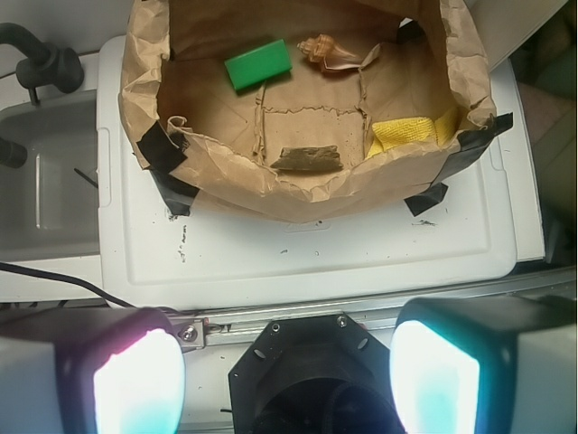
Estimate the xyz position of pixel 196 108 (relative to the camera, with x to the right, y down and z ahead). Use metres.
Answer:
(-0.080, -0.116, 0.302)

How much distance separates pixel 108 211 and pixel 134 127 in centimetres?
15.4

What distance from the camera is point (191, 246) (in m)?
0.296

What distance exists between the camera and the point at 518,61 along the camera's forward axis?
296 mm

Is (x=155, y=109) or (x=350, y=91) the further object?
(x=350, y=91)

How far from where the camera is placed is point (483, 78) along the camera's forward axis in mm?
188

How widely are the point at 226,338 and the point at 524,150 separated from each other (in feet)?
1.188

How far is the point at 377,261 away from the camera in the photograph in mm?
289

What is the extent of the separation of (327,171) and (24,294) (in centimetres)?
34.8

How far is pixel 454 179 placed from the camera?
0.292 m

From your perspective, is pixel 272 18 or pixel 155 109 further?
pixel 272 18

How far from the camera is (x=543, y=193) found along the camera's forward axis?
28.7cm

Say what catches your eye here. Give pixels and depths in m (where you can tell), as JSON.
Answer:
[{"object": "grey sink", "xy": [45, 173], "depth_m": 0.315}, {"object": "yellow cloth", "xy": [411, 135]}]

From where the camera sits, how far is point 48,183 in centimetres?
31.4

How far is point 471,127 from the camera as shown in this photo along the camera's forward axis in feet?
0.602

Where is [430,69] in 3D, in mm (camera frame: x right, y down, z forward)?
(153, -149, 280)

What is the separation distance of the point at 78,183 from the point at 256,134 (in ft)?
0.654

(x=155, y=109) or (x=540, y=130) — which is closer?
(x=155, y=109)
